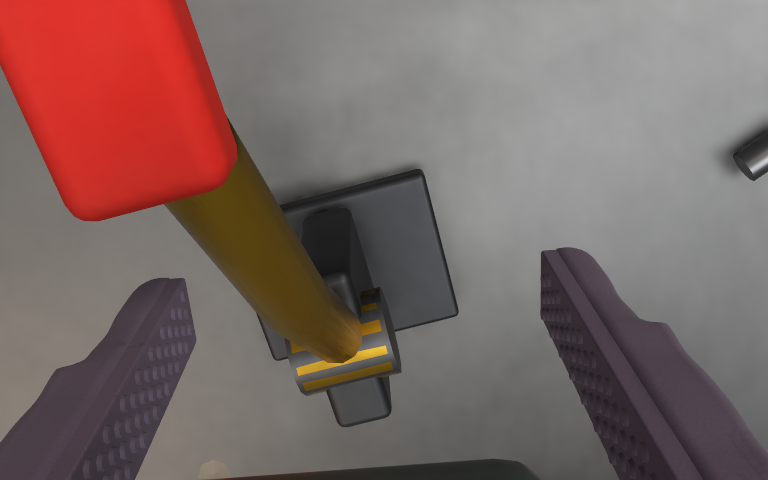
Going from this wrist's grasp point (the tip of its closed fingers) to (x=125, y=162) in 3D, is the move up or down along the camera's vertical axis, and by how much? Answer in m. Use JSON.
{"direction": "up", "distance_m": 0.026}

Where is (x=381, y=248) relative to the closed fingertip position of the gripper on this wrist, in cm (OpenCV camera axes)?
(0.3, -0.9, 18.8)

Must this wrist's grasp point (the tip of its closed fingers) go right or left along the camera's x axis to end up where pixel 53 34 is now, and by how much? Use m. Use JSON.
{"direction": "left", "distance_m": 0.047}

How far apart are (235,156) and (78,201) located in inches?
1.09

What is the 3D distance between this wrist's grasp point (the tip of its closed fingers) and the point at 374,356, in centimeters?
11.8

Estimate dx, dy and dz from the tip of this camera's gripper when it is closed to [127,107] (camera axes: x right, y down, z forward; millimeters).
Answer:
(-37, -34, -52)

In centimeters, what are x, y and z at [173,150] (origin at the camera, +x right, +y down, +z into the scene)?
(-3.5, -1.5, 11.9)

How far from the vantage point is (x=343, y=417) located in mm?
299

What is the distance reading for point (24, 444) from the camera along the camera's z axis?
0.355 ft

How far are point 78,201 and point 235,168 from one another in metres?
0.037

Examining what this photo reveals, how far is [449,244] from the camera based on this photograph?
1.212 ft

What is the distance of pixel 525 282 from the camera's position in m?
0.379

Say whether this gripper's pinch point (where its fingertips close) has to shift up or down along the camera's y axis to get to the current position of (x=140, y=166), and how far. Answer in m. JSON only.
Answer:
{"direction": "up", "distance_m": 0.025}

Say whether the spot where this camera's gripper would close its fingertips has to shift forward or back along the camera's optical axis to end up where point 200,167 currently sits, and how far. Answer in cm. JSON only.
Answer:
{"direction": "back", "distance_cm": 4.7}

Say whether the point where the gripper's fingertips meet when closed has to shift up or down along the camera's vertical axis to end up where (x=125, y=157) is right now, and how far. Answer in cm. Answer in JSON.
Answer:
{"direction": "up", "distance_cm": 2.7}

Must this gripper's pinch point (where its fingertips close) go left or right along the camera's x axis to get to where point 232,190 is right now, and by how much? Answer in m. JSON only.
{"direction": "left", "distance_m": 0.028}

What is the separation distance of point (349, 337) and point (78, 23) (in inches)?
6.54

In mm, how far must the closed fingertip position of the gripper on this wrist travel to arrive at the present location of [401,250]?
189

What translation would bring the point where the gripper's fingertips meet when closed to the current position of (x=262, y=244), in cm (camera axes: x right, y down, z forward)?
(-2.5, -1.2, 0.6)

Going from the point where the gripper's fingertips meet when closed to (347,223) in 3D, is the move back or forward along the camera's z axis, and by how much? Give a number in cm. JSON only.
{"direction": "forward", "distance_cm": 15.7}
